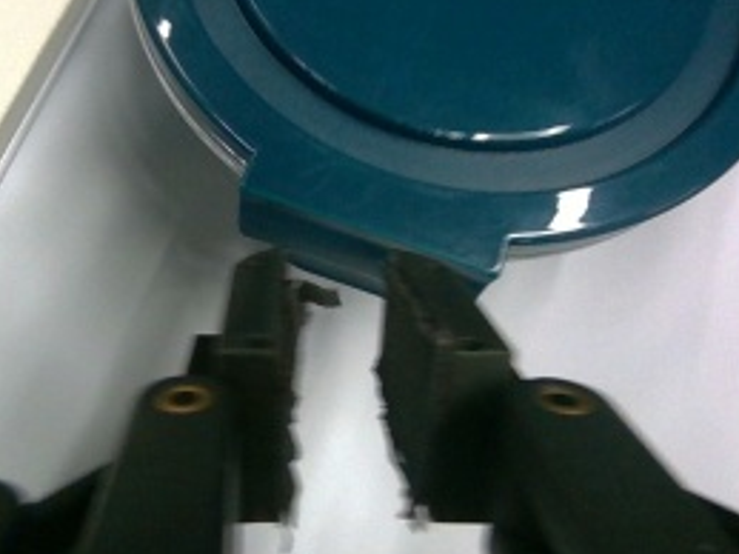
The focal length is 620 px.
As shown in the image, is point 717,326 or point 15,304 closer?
point 15,304

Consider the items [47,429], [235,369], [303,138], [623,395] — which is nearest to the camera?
[235,369]

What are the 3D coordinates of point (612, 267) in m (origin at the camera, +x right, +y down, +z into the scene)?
(0.071, -0.003, 0.198)

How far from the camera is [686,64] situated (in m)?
0.140

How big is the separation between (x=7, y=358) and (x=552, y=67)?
0.488ft

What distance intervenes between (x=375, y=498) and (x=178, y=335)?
0.226 feet

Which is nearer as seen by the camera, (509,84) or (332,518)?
(509,84)

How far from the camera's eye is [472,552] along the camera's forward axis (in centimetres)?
16.6

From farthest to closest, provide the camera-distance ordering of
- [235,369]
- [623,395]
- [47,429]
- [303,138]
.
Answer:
[623,395] > [47,429] > [303,138] > [235,369]

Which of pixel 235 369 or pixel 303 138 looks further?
pixel 303 138

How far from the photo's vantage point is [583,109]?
116 millimetres

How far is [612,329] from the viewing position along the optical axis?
7.54 inches

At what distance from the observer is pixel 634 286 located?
7.76 inches

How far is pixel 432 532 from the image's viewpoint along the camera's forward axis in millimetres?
165

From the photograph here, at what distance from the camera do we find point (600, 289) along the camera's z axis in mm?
195

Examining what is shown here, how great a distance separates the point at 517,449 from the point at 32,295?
0.143m

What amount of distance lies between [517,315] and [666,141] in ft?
0.222

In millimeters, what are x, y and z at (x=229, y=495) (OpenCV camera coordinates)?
(-14, 22, 59)

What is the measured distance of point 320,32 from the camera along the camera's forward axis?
0.104 meters

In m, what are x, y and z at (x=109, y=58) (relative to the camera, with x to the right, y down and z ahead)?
(-0.082, -0.069, 0.187)

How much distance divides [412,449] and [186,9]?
80mm

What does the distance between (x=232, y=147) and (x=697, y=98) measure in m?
0.100

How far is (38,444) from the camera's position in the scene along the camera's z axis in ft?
0.498
